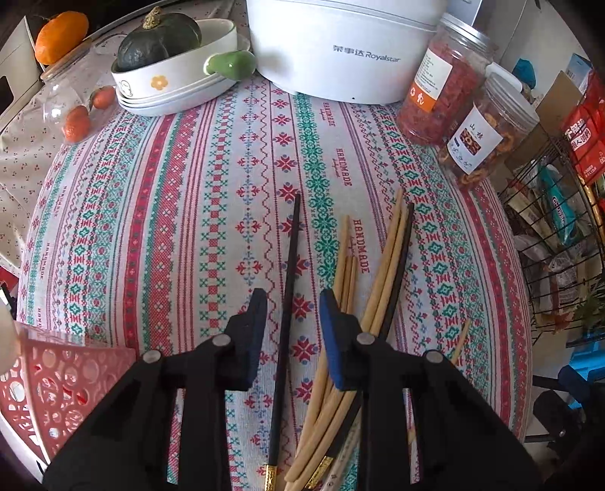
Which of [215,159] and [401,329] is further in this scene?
[215,159]

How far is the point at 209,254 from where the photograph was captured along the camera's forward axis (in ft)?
0.51

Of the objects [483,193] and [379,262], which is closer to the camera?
[379,262]

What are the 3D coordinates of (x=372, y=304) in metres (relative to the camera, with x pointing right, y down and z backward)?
(0.051, 0.043, -0.138)

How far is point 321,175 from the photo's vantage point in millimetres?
184

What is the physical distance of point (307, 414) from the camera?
11.3 centimetres

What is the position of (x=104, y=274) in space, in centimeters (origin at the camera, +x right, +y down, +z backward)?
(-15.2, 2.9, -14.2)

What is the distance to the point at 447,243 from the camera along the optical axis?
0.549 feet

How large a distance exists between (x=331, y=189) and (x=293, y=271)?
7.3cm

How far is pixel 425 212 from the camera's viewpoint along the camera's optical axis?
0.18 meters

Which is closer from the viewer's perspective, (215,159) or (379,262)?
(379,262)

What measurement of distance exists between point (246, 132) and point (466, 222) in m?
0.23

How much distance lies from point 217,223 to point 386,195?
0.14 metres

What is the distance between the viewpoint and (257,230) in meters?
0.16

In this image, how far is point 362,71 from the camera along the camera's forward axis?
0.554 feet

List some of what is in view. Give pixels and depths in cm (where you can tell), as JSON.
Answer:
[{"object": "dark squash", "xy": [160, 41]}, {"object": "pink perforated basket", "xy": [57, 378]}, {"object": "black chopstick", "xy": [289, 298], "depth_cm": 14.5}, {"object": "white cooker", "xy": [340, 49], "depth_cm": 14.9}]

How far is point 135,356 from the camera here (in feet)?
0.40
